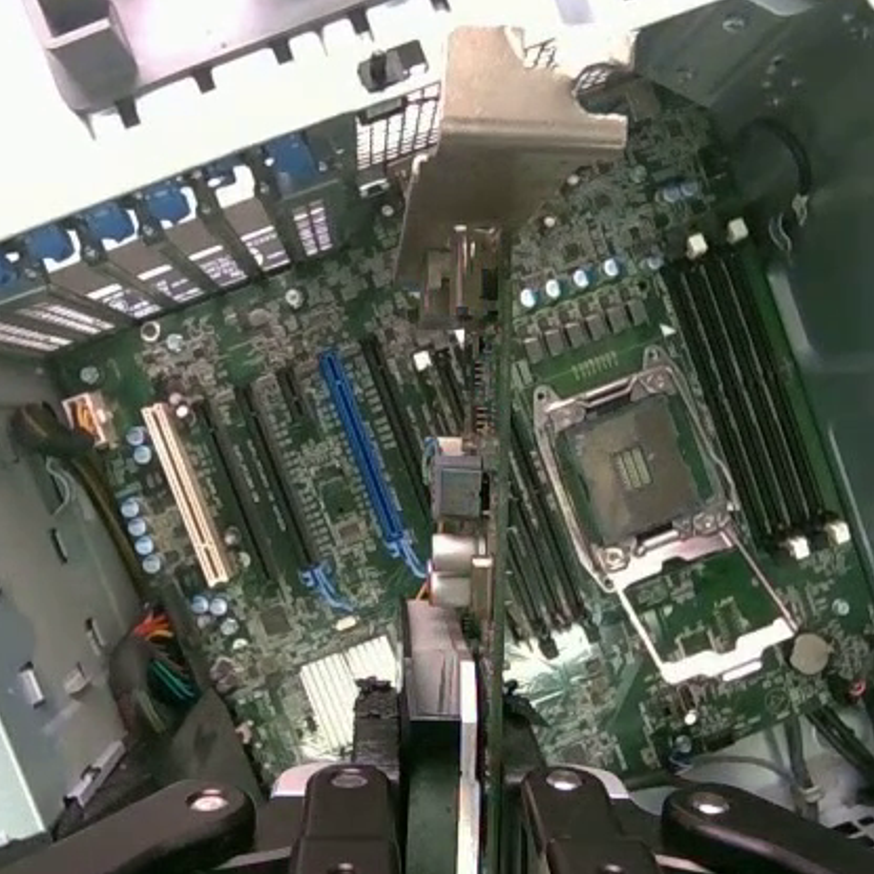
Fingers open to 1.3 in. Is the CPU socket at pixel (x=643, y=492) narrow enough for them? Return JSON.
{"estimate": false}
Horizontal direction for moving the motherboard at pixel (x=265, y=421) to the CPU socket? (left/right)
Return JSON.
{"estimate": "right"}
